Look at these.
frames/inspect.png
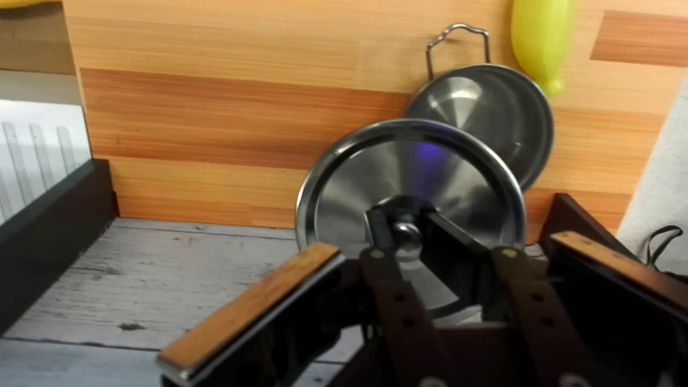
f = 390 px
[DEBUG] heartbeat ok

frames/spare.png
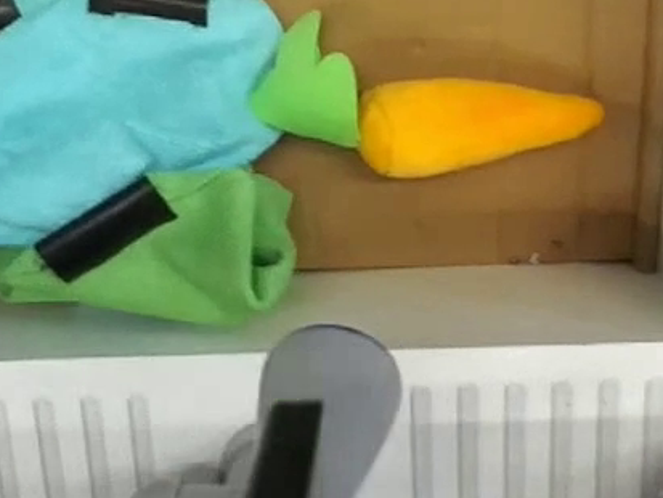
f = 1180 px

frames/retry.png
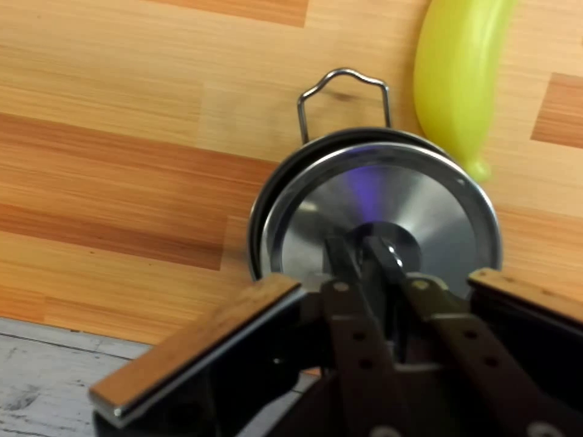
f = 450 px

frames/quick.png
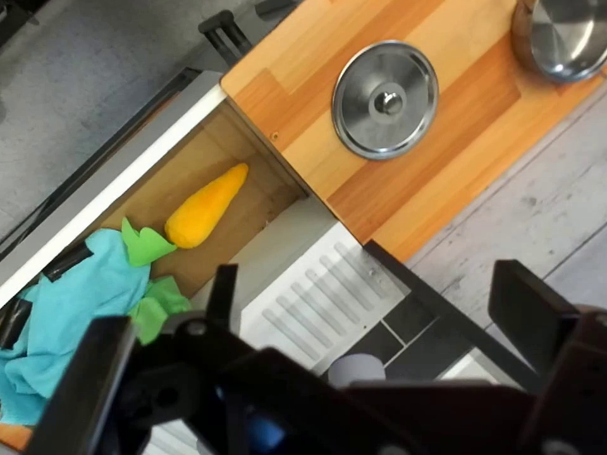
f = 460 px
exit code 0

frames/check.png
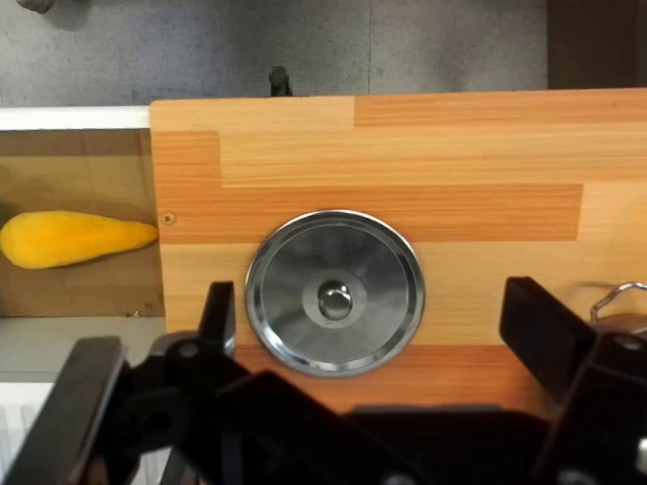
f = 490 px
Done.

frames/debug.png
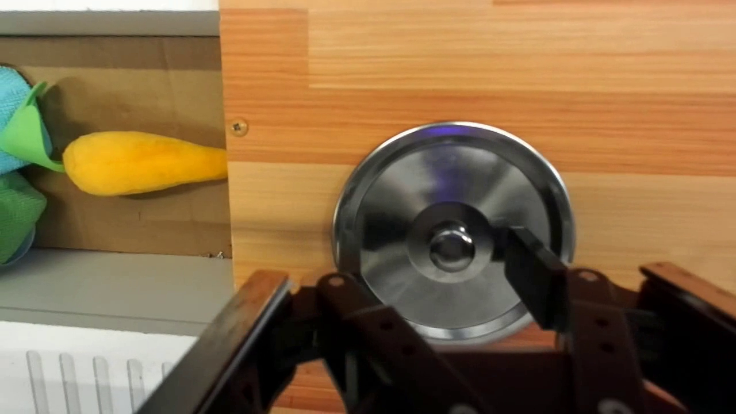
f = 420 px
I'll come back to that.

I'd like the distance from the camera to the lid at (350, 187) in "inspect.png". 18.6 cm
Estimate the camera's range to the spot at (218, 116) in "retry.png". 21.5 cm
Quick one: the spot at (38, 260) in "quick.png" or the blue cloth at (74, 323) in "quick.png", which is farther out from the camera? the blue cloth at (74, 323) in "quick.png"
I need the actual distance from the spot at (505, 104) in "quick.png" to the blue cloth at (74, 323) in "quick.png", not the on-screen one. 45.4 cm
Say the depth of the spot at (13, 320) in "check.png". 36.5 cm
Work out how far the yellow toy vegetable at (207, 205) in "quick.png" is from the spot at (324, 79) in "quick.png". 16.2 cm
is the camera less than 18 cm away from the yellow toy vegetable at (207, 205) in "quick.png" no
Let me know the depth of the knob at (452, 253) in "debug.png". 18.6 cm
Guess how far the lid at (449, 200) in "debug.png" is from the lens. 18.3 cm
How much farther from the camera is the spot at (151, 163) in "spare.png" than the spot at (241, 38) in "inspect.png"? 20.9 cm
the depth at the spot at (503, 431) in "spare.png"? 45.7 cm
